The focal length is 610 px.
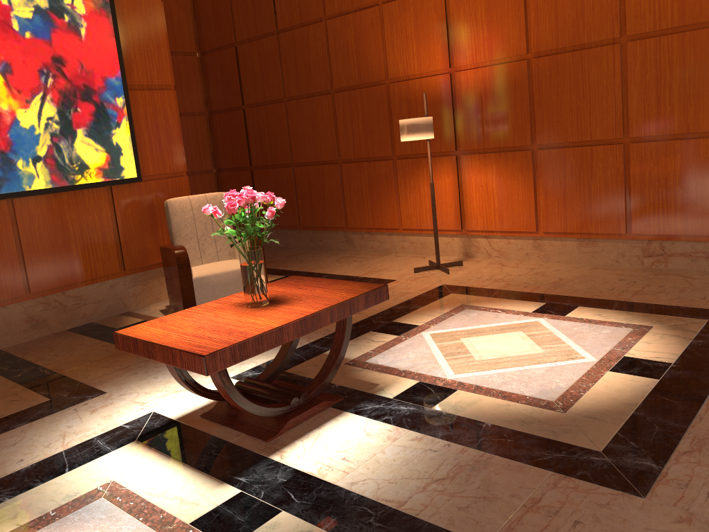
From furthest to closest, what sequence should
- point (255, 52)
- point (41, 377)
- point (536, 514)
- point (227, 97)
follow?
point (227, 97), point (255, 52), point (41, 377), point (536, 514)

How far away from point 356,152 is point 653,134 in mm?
3144

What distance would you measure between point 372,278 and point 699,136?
2938 mm

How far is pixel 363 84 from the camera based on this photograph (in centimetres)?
672

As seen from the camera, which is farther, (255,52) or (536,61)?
(255,52)

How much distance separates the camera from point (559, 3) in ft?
17.0

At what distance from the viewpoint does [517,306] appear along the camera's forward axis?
14.5 ft

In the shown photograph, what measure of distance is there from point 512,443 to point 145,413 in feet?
6.17

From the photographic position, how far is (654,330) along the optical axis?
3663 mm

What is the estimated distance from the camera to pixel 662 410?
2687 millimetres

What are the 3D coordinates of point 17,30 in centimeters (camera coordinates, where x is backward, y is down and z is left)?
(-462, -159, 254)

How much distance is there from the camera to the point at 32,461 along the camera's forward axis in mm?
2811

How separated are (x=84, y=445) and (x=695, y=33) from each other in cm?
487

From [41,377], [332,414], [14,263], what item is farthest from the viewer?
[14,263]

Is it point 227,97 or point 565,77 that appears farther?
point 227,97

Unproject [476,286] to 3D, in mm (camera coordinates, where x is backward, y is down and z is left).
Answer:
(-5110, 375, -1012)

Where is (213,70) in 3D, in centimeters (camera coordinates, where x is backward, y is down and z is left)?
(-833, -232, 191)

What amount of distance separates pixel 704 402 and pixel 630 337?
898 mm

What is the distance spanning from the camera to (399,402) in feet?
9.98

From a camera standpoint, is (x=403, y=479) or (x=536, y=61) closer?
(x=403, y=479)

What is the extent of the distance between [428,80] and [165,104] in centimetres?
255

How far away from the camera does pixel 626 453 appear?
238 cm

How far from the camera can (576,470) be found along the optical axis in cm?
230
